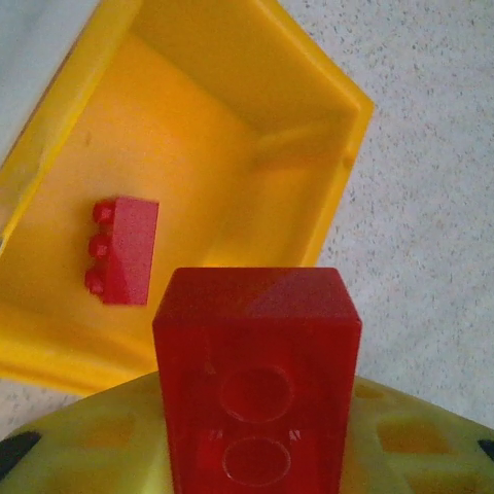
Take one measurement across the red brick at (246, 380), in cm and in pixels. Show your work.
Physical size ≈ 3.0 cm
Edge pixels: (161, 380), (353, 380)
Apparent size = 353 − 161 = 192 px
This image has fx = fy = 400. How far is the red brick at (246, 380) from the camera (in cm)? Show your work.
Distance from the camera = focal length × physical size / apparent size = 400 × 3.0 / 192 = 6.2 cm
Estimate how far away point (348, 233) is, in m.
0.298
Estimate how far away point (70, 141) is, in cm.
18.8
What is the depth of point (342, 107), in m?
0.188
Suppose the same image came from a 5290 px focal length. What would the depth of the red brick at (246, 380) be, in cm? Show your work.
Distance from the camera = focal length × physical size / apparent size = 5290 × 3.0 / 192 = 82.7 cm
